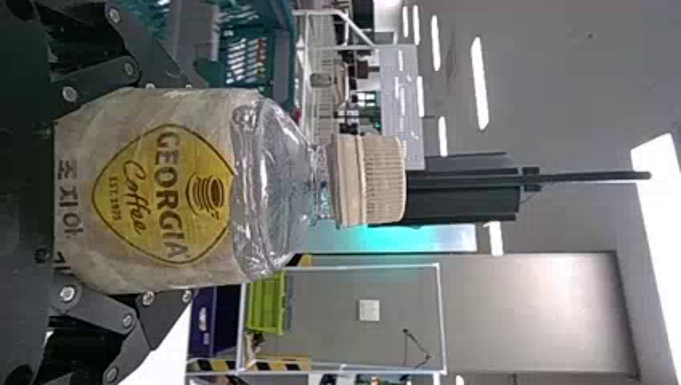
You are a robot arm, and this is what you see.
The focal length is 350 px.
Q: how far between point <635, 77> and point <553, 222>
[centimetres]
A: 123.2 centimetres.
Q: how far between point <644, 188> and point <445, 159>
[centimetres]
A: 108.5 centimetres.
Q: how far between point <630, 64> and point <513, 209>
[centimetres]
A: 146.0 centimetres.
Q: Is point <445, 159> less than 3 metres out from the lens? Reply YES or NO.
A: YES.
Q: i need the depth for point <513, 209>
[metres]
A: 1.626 metres.
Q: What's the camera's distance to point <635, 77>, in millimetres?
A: 2138 millimetres.
